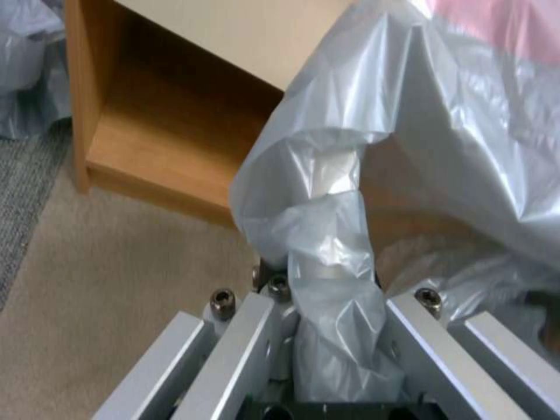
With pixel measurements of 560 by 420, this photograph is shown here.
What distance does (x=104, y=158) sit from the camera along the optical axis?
42.9 cm

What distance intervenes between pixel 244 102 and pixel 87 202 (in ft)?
1.11

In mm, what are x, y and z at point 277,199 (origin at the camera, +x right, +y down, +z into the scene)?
(-1, -3, 111)

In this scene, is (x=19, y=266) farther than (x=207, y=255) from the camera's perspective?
No

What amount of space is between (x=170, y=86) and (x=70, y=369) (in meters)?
0.39

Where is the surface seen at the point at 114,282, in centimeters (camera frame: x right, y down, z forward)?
(-25.1, 8.3, 42.9)

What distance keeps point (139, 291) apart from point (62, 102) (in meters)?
0.25

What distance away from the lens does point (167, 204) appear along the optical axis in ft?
1.66

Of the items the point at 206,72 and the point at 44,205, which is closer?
the point at 44,205

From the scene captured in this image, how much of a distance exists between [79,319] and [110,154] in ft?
0.60

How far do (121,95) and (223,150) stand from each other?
186 mm

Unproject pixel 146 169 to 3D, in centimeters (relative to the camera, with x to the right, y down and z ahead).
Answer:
(-21.4, -4.8, 45.6)

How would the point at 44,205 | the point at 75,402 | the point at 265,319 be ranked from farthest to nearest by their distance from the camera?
the point at 44,205, the point at 75,402, the point at 265,319

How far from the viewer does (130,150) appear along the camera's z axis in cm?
45.5

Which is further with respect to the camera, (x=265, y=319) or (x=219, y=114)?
(x=219, y=114)

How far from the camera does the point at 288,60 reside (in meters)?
0.32

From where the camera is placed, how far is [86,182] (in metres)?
0.45

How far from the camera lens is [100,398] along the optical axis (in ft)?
1.22

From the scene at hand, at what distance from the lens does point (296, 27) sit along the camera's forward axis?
0.30 metres

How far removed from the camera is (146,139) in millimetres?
477

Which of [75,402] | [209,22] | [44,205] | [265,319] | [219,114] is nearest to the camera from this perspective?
[265,319]

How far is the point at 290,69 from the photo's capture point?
330 millimetres
